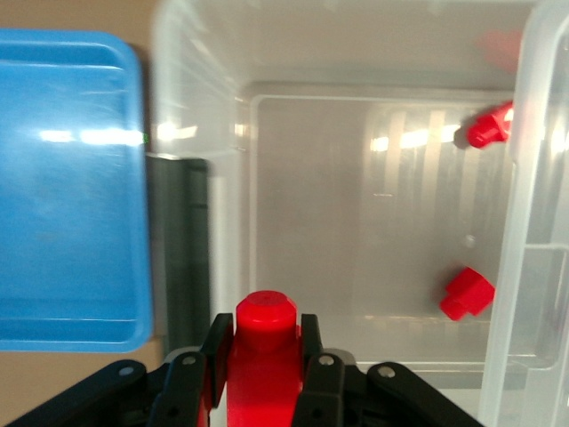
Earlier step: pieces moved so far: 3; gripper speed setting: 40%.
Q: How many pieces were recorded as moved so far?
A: 3 pieces
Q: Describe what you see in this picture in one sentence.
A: A black gripper holds a red piece near a clear bin with two more red pieces inside, beside a blue tray or lid.
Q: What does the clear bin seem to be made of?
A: Transparent plastic
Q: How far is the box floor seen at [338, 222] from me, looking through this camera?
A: approx. 38.4 cm
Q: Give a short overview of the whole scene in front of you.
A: A clear, open bin takes up most of the view, with two small red pieces lying in its right side. A blue tray or lid lies to the left on a brown surface. At the bottom, the black gripper fingers are closed around a red piece.
